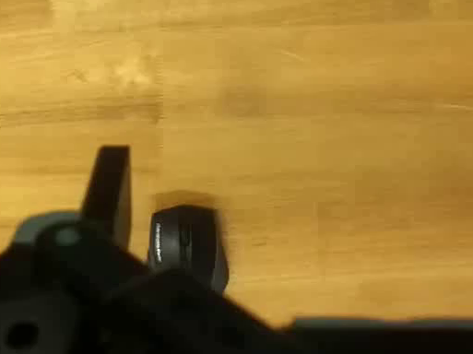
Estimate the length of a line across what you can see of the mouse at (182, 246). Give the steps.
Physical size ≈ 6.1 cm
Edges: (149, 243), (224, 250)
Apparent size = √((224 − 149)² + (250 − 243)²) = 75 px
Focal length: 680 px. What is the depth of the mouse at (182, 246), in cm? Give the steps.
Distance from the camera = focal length × physical size / apparent size = 680 × 6.1 / 75 = 55.3 cm
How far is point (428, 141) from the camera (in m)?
0.560
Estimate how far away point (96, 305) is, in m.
0.098
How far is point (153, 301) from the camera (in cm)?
9.1
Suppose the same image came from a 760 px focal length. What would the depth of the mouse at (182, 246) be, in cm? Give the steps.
Distance from the camera = focal length × physical size / apparent size = 760 × 6.1 / 75 = 61.8 cm
